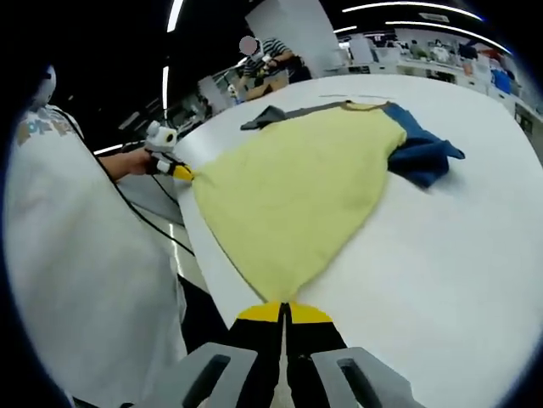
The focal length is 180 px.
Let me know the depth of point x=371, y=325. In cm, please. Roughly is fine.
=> 9 centimetres
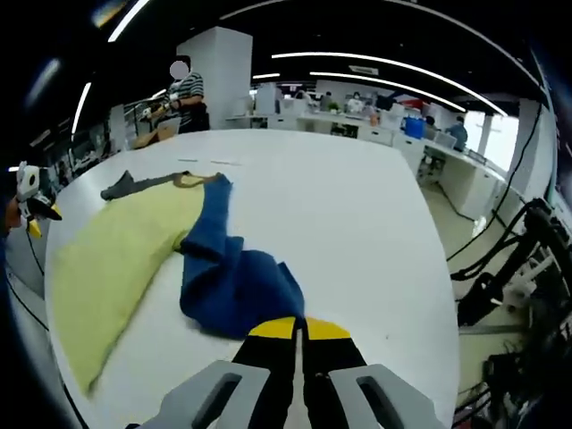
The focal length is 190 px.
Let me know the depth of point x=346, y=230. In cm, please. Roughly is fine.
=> 24 centimetres
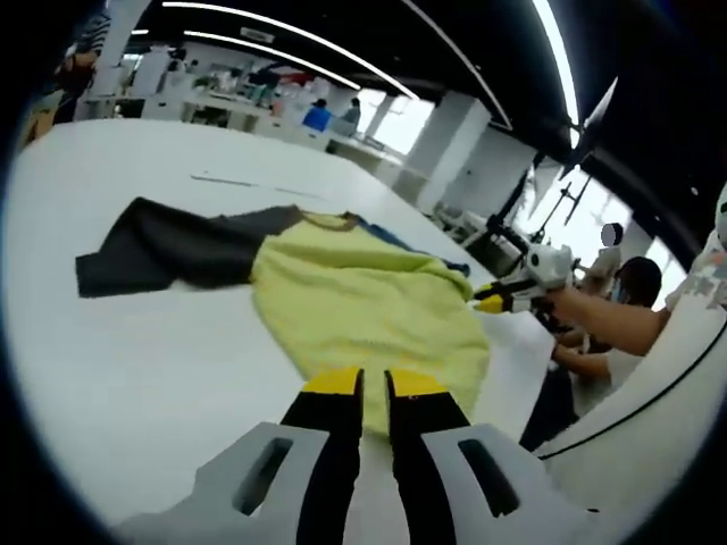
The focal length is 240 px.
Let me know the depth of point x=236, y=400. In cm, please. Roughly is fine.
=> 13 centimetres
